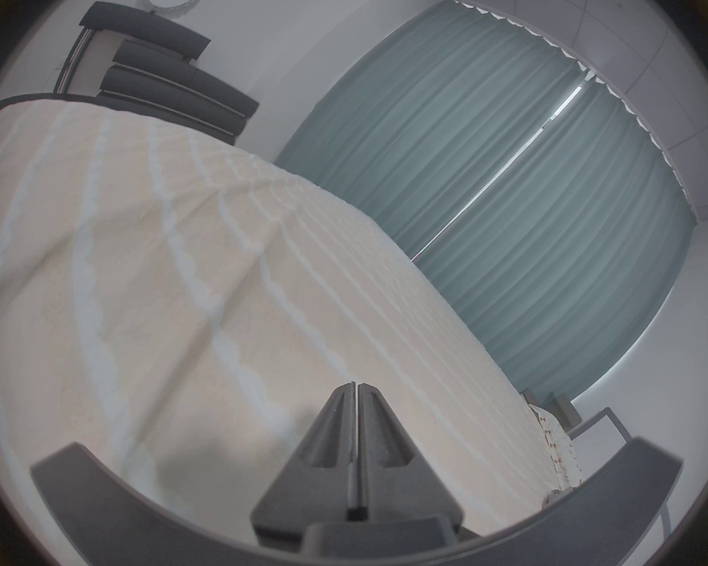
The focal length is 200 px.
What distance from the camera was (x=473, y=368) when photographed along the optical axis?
0.49 meters

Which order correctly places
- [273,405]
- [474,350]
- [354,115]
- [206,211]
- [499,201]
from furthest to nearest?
[354,115] > [499,201] > [474,350] > [206,211] > [273,405]

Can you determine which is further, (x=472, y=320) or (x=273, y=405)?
(x=472, y=320)

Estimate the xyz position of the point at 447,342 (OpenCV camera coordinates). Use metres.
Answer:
(0.238, 0.152, 0.472)

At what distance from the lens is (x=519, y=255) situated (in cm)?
110.7

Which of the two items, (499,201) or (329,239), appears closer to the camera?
(329,239)

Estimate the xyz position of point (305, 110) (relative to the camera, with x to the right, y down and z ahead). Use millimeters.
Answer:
(-479, -1703, 1589)

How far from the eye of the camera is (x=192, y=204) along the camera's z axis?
0.17 metres

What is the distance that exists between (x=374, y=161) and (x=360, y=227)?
110.6cm

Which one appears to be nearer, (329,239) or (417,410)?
(417,410)

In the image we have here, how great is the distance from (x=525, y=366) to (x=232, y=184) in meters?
1.85

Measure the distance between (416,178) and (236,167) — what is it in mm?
1364

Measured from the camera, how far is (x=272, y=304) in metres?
0.17

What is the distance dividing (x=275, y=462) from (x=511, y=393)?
103.1cm

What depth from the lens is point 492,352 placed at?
4.022ft

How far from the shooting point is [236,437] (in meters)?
0.08

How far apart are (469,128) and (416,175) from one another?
55.7 centimetres

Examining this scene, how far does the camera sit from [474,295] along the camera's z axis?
4.130 feet

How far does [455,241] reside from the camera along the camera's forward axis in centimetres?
128.5

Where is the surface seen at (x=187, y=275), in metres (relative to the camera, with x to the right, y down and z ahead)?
(-0.120, -0.005, 0.121)

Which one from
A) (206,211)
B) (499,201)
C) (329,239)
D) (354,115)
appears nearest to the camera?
(206,211)

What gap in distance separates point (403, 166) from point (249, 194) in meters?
1.44

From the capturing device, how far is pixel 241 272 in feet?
0.53
